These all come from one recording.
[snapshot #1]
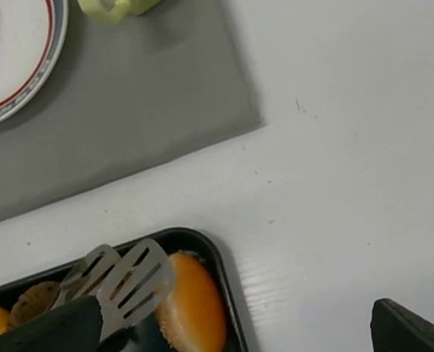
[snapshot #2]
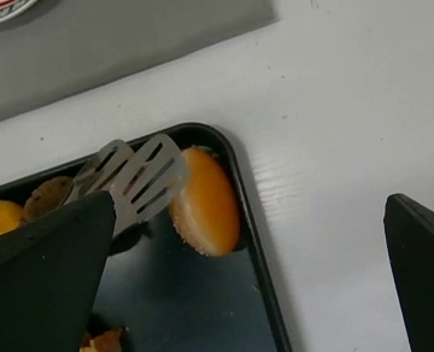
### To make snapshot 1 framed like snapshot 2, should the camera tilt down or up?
down

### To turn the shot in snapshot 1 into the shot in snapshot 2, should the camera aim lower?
yes

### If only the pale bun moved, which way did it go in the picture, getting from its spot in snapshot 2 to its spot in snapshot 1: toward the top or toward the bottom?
toward the bottom

